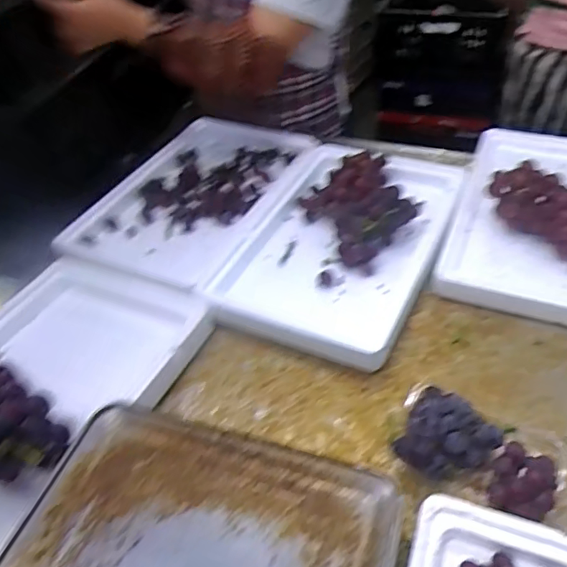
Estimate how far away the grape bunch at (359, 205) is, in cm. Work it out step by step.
Opposite edges: (300, 196), (371, 273)
Real span ≈ 17.7 cm
Span in the image = √((371 - 300)² + (273 - 196)²) = 105 px
Focal length ≈ 540 px
Depth = focal length · real span / span in the image = 540 · 17.7 / 105 = 91.0 cm
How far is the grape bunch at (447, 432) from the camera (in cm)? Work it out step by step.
Opposite edges: (406, 398), (487, 463)
Real span ≈ 11.5 cm
Span in the image = √((487 - 406)² + (463 - 398)²) = 104 px
Depth = focal length · real span / span in the image = 540 · 11.5 / 104 = 59.7 cm
